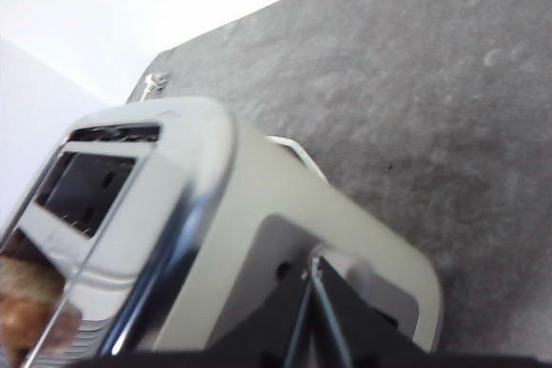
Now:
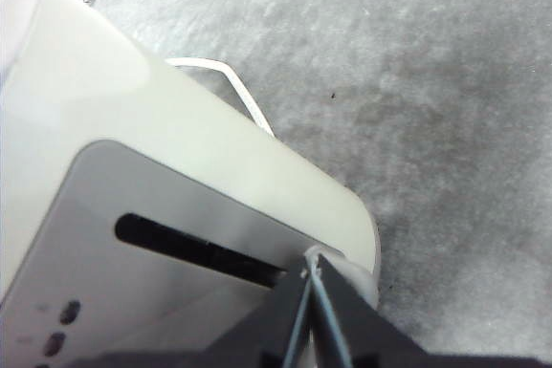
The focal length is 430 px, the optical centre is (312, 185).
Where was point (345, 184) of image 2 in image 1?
[406, 242]
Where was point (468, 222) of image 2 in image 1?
[516, 273]
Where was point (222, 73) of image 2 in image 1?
[290, 147]
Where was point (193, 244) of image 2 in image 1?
hidden
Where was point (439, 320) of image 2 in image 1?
hidden
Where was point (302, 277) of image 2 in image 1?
on the gripper
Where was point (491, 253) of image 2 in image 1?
[537, 299]
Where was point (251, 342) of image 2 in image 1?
on the gripper
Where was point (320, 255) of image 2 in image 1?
on the gripper
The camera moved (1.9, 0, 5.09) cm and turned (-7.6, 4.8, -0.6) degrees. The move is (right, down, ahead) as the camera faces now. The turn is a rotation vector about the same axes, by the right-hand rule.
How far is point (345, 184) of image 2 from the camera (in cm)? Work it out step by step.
Same point in image 1: (406, 242)
Lens distortion: small
Corrected for the turn = (406, 242) rotated by (7.6, -4.8, 0.6) degrees = (368, 185)
Disparity in x = 368 - 345 = 23 px
Pixels from centre = 368 - 312 = 56 px
Depth = (focal length * move right - pixels from centre * move ahead) / disparity = (430 * 1.9 - 56 * 5.09) / 23 = (817 - 285.04) / 23 = 531.96 / 23 = 23.1 cm
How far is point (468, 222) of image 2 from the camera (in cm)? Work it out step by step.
Same point in image 1: (516, 273)
Lens distortion: small
Corrected for the turn = (516, 273) rotated by (7.6, -4.8, 0.6) degrees = (470, 215)
Disparity in y = 215 - 222 = -7 px, too small to triangulate
Estimated depth ≈ 18.8 cm
